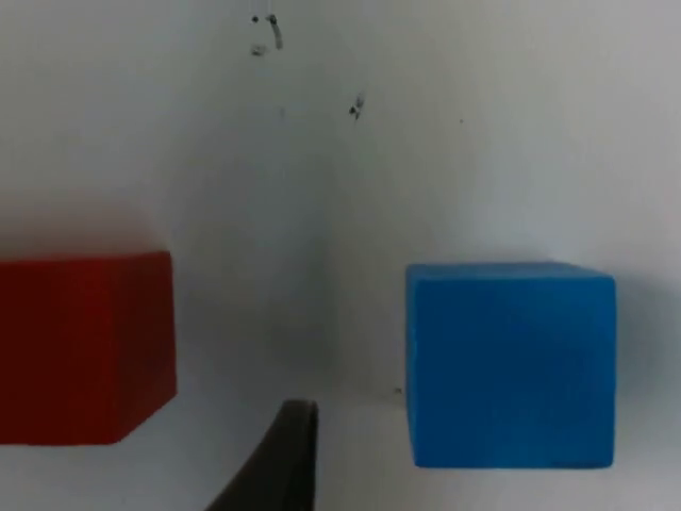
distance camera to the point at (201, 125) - 216mm
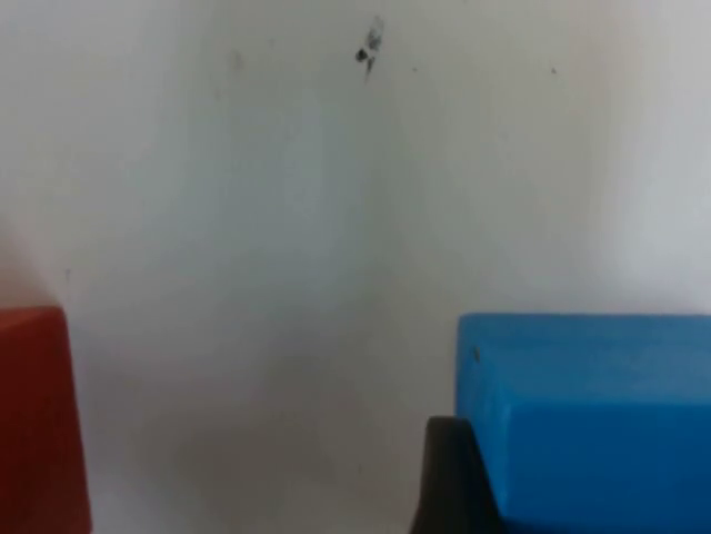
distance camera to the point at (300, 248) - 135mm
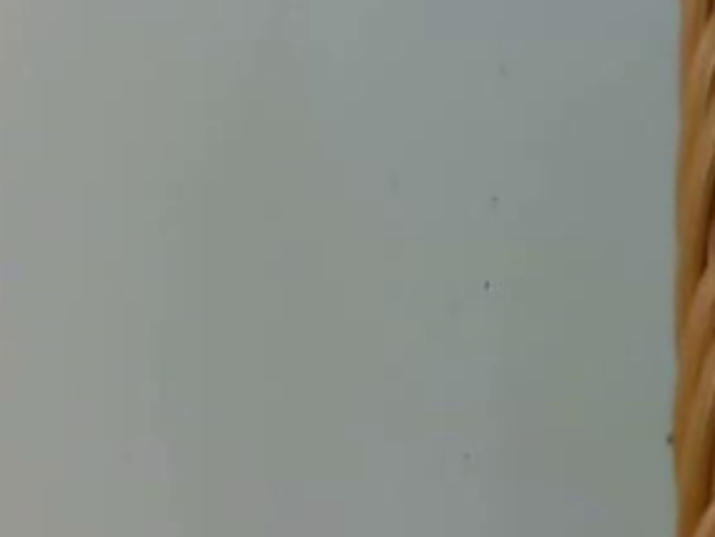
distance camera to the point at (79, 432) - 275mm
